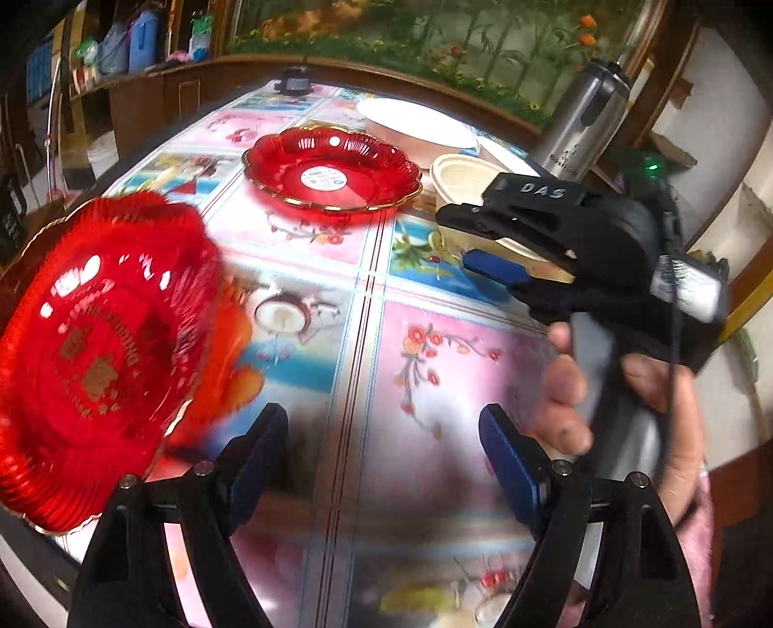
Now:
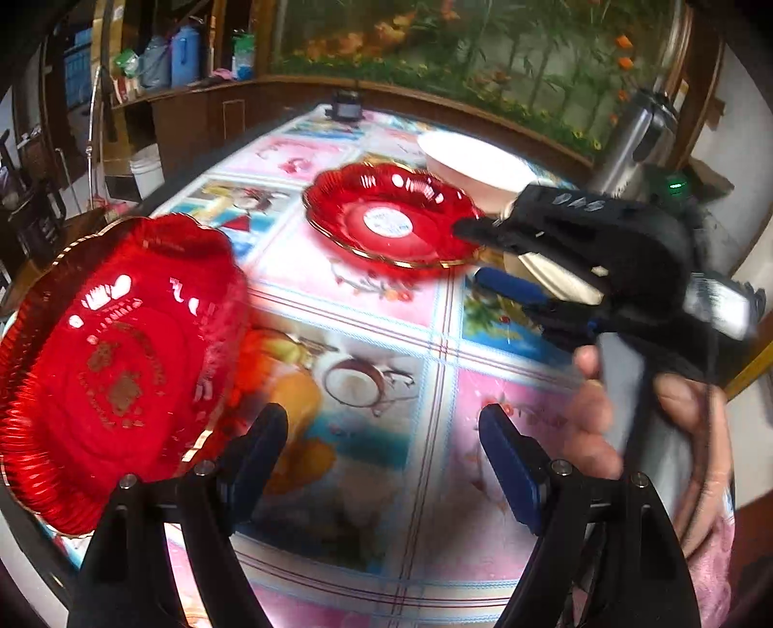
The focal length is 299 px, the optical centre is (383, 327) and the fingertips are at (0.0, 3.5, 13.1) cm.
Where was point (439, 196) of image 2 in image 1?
[375, 154]
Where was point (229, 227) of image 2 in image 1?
[177, 192]
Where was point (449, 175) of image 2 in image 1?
[383, 133]
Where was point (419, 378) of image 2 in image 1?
[345, 308]
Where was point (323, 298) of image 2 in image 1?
[259, 244]
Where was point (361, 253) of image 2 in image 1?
[295, 205]
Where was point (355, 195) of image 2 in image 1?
[294, 156]
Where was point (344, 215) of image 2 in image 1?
[282, 174]
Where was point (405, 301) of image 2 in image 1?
[335, 243]
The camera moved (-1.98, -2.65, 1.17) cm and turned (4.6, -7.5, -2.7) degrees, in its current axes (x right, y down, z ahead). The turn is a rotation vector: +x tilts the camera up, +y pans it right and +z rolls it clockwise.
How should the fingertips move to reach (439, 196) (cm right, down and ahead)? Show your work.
Match in image 1: (375, 154)
Lens distortion: too large to triangulate
Depth ≈ 25.8 cm
Right of the camera ≈ 5.2 cm
Down from the camera ≈ -12.3 cm
Offset = (right, down, depth) - fingertips = (5.2, -12.3, 25.8) - (0.0, 3.5, 13.1) = (5.2, -15.8, 12.7) cm
Is that point where the fingertips would close? no
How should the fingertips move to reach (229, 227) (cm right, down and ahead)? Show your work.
Match in image 1: (177, 192)
Lens distortion: too large to triangulate
Depth ≈ 21.9 cm
Right of the camera ≈ -13.1 cm
Down from the camera ≈ -8.5 cm
Offset = (right, down, depth) - fingertips = (-13.1, -8.5, 21.9) - (0.0, 3.5, 13.1) = (-13.1, -12.0, 8.8) cm
Is that point where the fingertips would close? no
